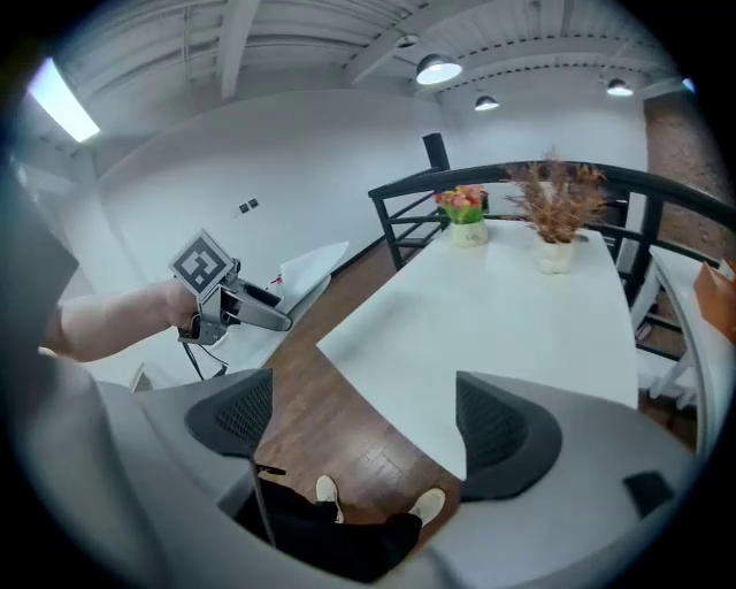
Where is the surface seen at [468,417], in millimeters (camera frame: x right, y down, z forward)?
(45, 57, 62)

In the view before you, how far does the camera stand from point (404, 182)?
84.5cm

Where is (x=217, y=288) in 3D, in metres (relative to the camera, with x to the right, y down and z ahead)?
(-0.176, -0.004, 0.165)

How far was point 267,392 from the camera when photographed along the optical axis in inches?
2.84

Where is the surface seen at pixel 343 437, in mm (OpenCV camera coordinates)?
(-161, 911, 892)

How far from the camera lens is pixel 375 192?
1040mm

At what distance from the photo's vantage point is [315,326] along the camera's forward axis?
183.8 centimetres

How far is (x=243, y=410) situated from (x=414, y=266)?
0.54 meters

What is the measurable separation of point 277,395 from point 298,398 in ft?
0.76

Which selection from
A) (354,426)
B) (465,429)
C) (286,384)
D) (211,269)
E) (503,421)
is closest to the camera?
(503,421)

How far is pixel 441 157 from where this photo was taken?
1.41 meters

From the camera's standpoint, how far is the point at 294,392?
1.24 m

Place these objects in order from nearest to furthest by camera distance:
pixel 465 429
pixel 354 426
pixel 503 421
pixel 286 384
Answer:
1. pixel 503 421
2. pixel 465 429
3. pixel 354 426
4. pixel 286 384

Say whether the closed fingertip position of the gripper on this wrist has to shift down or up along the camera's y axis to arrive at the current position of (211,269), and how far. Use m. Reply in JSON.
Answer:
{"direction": "up", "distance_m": 0.079}

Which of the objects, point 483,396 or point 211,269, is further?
point 211,269

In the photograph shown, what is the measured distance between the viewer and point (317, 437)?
3.017 ft

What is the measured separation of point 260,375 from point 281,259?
233.9 centimetres

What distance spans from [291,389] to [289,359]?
0.34 meters

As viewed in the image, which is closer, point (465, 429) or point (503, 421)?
point (503, 421)

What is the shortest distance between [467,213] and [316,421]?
56.11 inches

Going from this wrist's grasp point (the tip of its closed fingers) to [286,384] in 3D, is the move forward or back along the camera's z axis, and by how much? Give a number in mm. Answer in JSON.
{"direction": "forward", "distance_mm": 1212}

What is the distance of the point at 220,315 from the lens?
17.5cm

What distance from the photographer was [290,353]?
1601 mm

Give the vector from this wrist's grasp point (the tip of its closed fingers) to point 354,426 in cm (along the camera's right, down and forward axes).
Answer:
(-8.3, 79.8, 83.1)

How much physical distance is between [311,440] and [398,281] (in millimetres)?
1187

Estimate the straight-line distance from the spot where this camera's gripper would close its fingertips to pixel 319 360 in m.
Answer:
1.52
